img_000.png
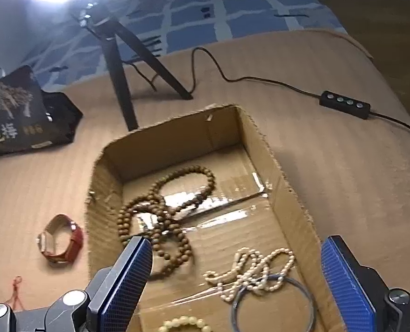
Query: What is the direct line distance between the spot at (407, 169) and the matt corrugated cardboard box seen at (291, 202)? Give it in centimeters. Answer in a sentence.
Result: From the spot at (407, 169) to the matt corrugated cardboard box seen at (291, 202) it is 16.9 centimeters.
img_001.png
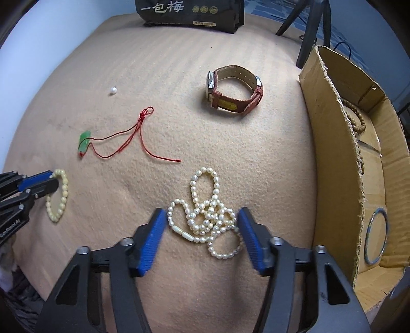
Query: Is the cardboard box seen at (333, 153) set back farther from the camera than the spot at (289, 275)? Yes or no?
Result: yes
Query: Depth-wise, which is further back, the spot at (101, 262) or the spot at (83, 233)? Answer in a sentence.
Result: Seen from the camera, of the spot at (101, 262) and the spot at (83, 233) the further one is the spot at (83, 233).
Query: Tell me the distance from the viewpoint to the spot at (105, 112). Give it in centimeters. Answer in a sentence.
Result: From the viewpoint of this photo, the spot at (105, 112) is 15.4 centimeters away.
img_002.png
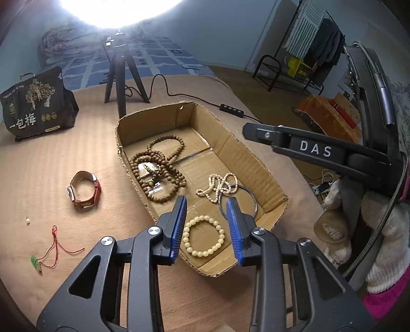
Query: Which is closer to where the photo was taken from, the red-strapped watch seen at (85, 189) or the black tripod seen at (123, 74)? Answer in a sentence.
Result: Of the red-strapped watch seen at (85, 189) and the black tripod seen at (123, 74), the one in front from the camera's view is the red-strapped watch.
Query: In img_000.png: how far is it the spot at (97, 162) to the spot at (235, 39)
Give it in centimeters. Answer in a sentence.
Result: The spot at (97, 162) and the spot at (235, 39) sit about 37.3 centimeters from each other.
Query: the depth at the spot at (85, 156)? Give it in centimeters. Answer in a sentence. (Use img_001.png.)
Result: The range from the camera to the spot at (85, 156) is 13.8 centimeters.
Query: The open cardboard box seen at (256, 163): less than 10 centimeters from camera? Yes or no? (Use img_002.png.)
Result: no
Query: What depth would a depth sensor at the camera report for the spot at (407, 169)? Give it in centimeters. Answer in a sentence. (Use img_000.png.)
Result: Looking through the camera, the spot at (407, 169) is about 27.1 centimeters away.
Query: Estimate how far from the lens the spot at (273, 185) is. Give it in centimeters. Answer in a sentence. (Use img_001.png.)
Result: Seen from the camera, the spot at (273, 185) lies at a depth of 12.0 centimeters.
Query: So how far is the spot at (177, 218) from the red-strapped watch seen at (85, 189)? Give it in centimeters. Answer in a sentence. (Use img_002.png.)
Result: A straight line from the spot at (177, 218) to the red-strapped watch seen at (85, 189) would be 21.2 centimeters long.
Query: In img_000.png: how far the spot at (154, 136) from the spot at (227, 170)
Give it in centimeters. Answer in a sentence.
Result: A string stretched from the spot at (154, 136) to the spot at (227, 170) would measure 9.0 centimeters.
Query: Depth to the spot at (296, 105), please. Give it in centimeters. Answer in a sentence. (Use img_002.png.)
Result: The camera is separated from the spot at (296, 105) by 160.5 centimeters.
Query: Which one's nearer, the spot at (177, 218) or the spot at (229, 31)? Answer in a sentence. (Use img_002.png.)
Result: Measured from the camera, the closer of the spot at (177, 218) and the spot at (229, 31) is the spot at (177, 218).
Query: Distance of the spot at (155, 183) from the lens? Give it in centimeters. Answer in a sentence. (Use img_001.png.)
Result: Along the camera's viewing axis, the spot at (155, 183) is 12.5 centimeters out.
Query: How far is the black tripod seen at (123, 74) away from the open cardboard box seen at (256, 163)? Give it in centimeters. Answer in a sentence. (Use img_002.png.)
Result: The distance from the black tripod seen at (123, 74) to the open cardboard box seen at (256, 163) is 30.1 centimeters.
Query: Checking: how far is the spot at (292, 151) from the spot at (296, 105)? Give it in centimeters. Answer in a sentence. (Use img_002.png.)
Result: The direct distance between the spot at (292, 151) and the spot at (296, 105) works out to 196.0 centimeters.
